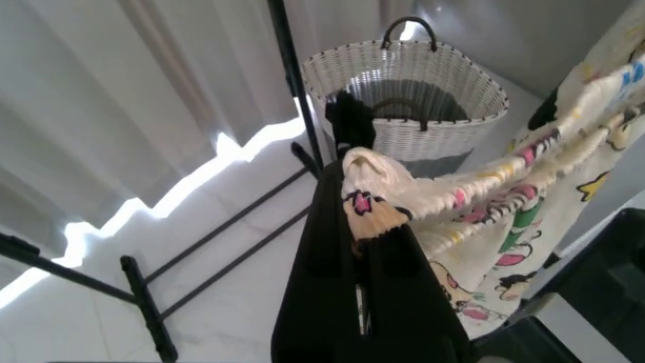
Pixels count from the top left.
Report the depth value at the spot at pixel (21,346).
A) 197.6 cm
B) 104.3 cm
B)

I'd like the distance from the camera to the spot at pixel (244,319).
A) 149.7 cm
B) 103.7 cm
B)

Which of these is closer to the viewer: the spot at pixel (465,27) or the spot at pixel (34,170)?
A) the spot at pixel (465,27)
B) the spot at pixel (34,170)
B)

